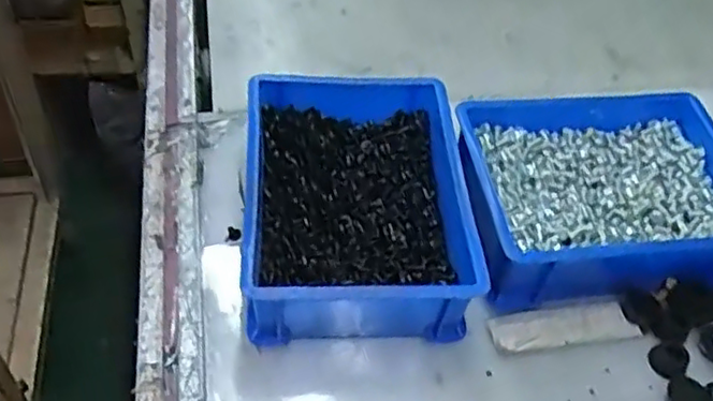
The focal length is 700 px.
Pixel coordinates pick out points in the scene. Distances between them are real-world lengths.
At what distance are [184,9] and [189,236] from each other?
26.9 cm

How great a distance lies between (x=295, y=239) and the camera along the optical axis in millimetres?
465

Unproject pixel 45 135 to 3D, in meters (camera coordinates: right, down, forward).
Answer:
(-0.500, -0.105, 1.124)

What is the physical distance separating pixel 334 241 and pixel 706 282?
261 millimetres

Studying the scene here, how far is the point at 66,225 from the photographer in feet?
4.429

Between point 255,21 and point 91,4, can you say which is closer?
point 255,21

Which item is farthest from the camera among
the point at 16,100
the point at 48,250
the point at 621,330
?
the point at 48,250

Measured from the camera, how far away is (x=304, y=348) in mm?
445

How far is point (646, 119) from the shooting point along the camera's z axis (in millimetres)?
547

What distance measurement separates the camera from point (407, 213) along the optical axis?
491 mm

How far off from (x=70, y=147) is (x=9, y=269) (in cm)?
29.5

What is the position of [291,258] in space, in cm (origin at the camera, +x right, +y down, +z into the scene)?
(-4.2, 3.8, 45.1)

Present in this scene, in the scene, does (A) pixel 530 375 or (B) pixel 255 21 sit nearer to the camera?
(A) pixel 530 375

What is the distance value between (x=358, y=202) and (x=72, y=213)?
1.017 m

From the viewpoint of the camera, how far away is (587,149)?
52.8cm

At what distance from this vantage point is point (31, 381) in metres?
1.056

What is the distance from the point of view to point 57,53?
1271 millimetres

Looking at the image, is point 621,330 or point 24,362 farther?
point 24,362

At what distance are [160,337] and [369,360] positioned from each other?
133mm

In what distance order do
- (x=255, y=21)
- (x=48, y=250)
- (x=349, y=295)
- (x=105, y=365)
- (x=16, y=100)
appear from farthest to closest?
(x=105, y=365) > (x=48, y=250) > (x=16, y=100) > (x=255, y=21) > (x=349, y=295)

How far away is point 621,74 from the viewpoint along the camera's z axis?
665 millimetres

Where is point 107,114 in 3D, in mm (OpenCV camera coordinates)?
(-474, -165, 1333)

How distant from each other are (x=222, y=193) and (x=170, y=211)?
1.59 inches
